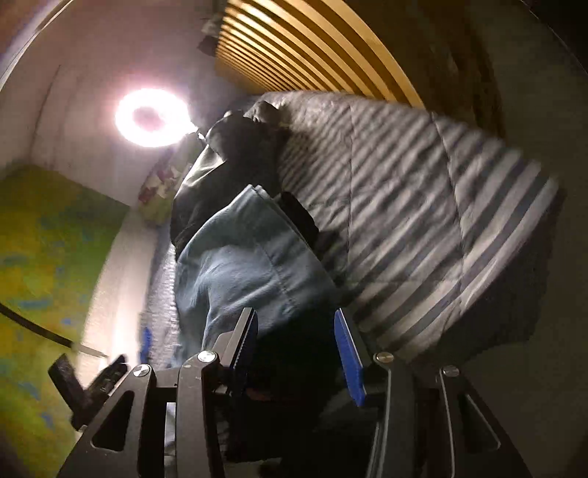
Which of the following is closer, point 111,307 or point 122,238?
point 111,307

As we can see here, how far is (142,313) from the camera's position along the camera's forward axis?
120.6 centimetres

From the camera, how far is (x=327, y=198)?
287 millimetres

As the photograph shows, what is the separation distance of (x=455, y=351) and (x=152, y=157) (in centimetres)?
211.5

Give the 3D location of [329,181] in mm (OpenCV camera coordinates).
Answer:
(50, -97, 294)

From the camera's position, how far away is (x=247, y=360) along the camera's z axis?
0.090 meters

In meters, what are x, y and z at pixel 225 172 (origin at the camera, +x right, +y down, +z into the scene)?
(-0.119, -0.139, 0.365)

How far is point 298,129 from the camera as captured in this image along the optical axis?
0.412m

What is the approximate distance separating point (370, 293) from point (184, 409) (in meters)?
0.185

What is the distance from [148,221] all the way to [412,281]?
1.862 m

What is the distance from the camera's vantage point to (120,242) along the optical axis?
1.487m

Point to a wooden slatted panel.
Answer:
(312, 48)

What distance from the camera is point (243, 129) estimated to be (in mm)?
405

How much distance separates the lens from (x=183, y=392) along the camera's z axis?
0.175ft

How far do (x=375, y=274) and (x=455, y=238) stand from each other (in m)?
0.083

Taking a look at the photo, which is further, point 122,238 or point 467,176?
point 122,238

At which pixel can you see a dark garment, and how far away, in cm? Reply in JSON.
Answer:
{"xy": [228, 173], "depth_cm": 36.5}

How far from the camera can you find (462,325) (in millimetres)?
119

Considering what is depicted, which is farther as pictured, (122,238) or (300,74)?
(122,238)
